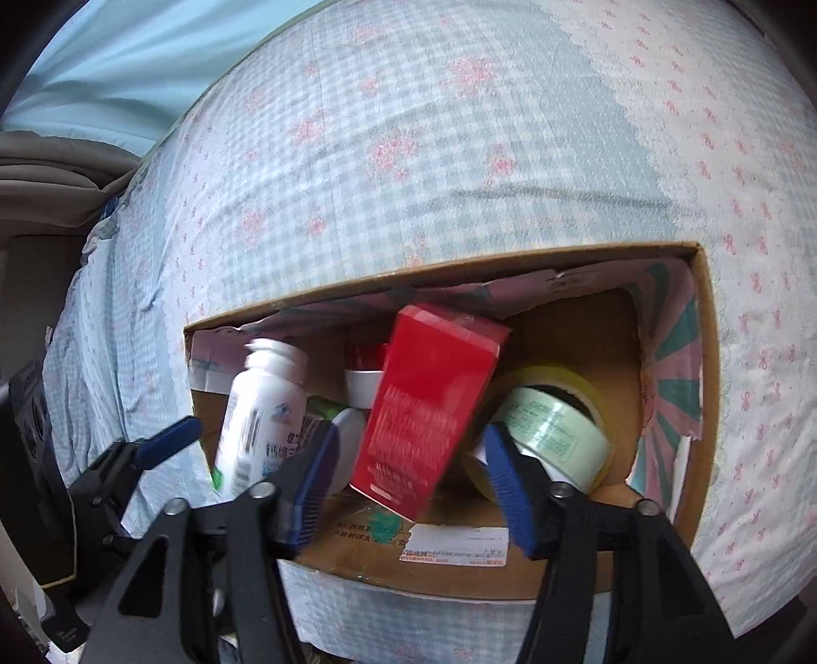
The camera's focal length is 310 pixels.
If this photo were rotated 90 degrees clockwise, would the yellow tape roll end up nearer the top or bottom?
Bottom
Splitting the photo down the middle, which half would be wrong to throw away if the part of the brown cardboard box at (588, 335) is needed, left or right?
Right
